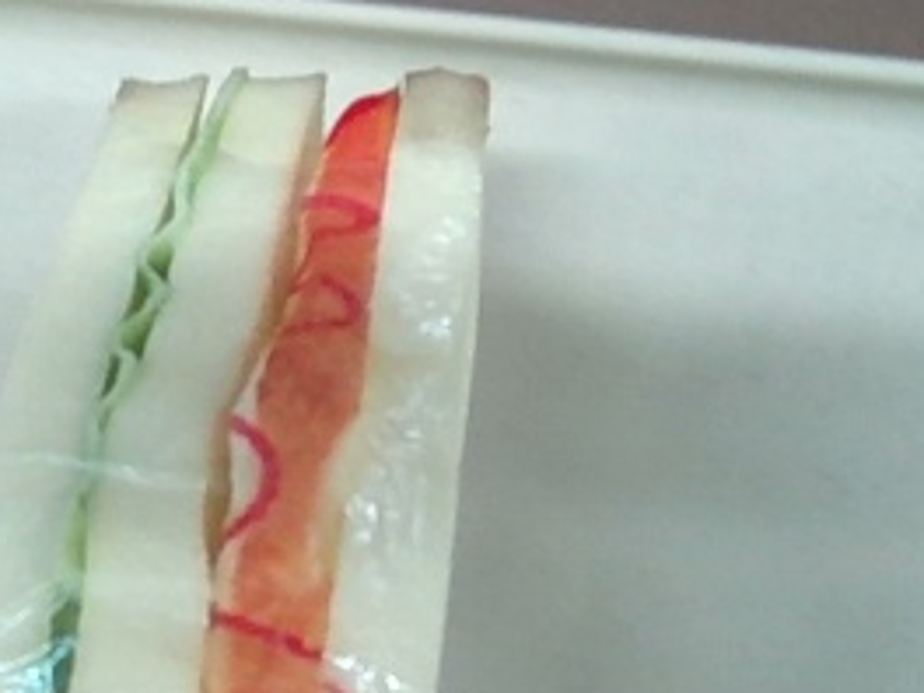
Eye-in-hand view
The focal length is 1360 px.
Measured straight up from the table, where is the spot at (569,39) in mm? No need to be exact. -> Its height is 0 mm.
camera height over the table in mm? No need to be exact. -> The camera is at 230 mm.
